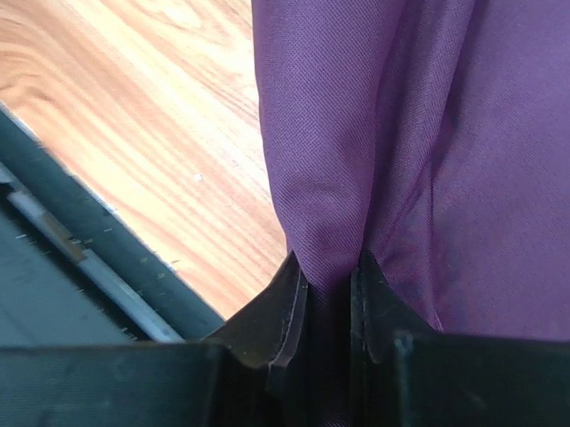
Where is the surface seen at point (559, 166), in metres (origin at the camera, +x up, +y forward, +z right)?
(0.014, 0.129, 0.082)

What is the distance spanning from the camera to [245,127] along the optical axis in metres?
0.163

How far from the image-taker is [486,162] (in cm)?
13.5

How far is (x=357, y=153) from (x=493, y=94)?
0.155 feet

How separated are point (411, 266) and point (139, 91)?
118mm

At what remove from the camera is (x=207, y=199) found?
0.175 meters

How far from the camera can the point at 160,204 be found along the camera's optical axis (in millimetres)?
182

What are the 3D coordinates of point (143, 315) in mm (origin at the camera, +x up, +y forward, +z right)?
(-46, 212, -63)

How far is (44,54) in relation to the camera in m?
0.186

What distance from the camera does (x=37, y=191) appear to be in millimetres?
226

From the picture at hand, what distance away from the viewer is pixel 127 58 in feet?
0.569

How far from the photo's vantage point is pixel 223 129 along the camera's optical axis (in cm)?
16.6

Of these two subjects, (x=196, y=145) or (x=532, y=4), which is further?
(x=196, y=145)

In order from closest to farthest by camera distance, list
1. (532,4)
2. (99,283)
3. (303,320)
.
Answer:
(303,320) → (532,4) → (99,283)

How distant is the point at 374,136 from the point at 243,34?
0.189 feet

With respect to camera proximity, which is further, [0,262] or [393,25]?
[0,262]

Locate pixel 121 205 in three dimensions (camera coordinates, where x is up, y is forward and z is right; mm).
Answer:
(3, 189, -65)

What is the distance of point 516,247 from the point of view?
0.451 feet

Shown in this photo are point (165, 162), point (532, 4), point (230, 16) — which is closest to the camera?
point (532, 4)

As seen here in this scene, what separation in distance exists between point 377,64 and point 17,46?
0.490 ft

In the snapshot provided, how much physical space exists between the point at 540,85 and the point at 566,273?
0.191 ft

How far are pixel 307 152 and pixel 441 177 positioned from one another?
4.9cm

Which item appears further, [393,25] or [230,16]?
[230,16]
